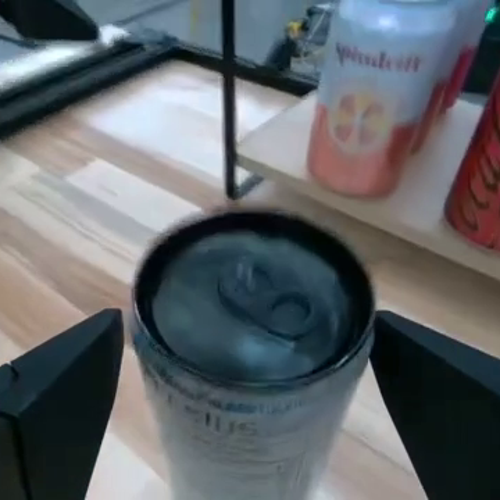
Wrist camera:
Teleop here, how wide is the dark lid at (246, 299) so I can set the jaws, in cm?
4.3 cm.
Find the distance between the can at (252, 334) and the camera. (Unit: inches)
3.7 in.
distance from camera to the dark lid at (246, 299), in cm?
9.9 cm.
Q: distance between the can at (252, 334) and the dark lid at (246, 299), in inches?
0.3 in.
